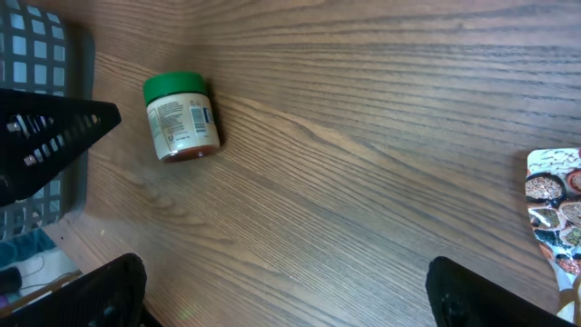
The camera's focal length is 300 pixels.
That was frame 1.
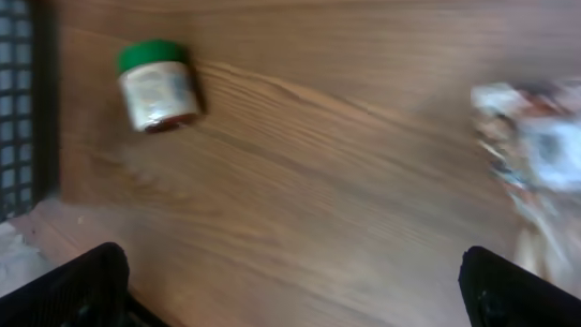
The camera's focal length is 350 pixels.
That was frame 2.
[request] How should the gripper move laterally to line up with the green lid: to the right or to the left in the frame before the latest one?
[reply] left
